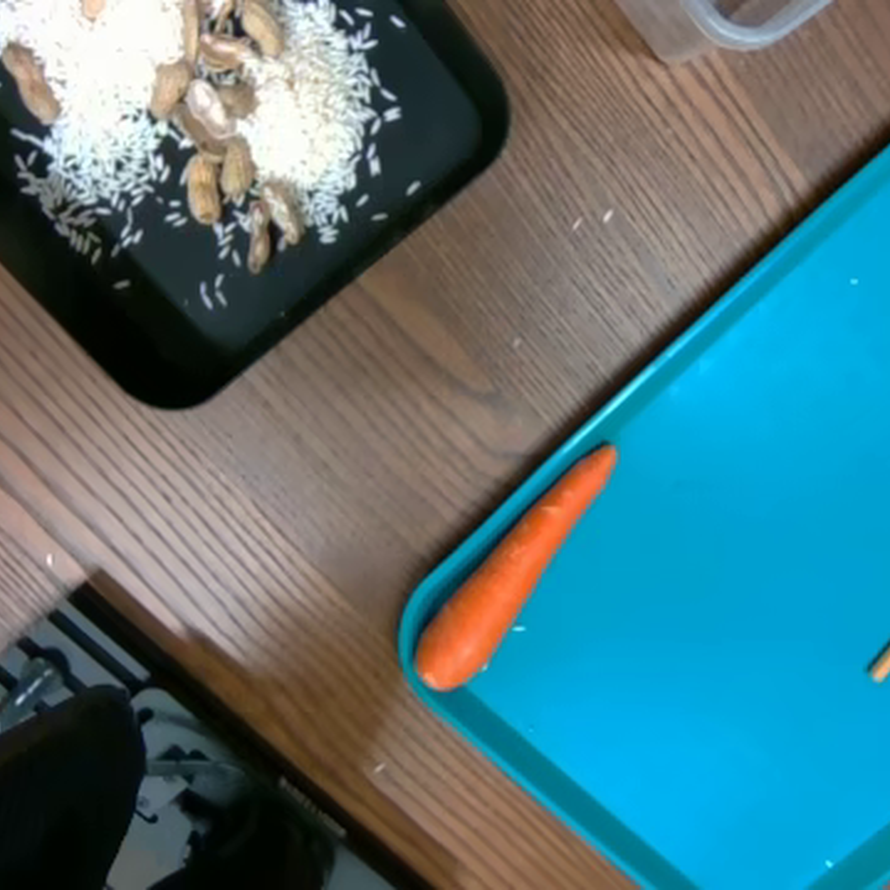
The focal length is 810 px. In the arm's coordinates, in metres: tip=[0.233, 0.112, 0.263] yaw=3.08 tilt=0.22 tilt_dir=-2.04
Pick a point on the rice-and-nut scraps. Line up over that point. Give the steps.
Rice-and-nut scraps: pixel (154, 87)
Going straight down, the gripper lands at: (470, 369)
Error right in the image ≈ -0.121 m
Error up in the image ≈ 0.113 m
Image right, in the arm's axes = (cos(yaw), sin(yaw)) = (cos(3.08), sin(3.08)) = (-0.998, 0.062)
Image up, in the arm's axes = (-sin(yaw), cos(yaw)) = (-0.062, -0.998)
Move = error right * image right + error up * image up = -0.121 * (-0.998, 0.062) + 0.113 * (-0.062, -0.998) = (0.114, -0.120) m
Goal = tip + move = (0.233, 0.112) + (0.114, -0.120) = (0.347, -0.008) m
Distance to move = sqrt(0.114^2 + (-0.120)^2) = 0.166 m
Lined up already (within 0.02 m)? 0.166 >= 0.02, so no
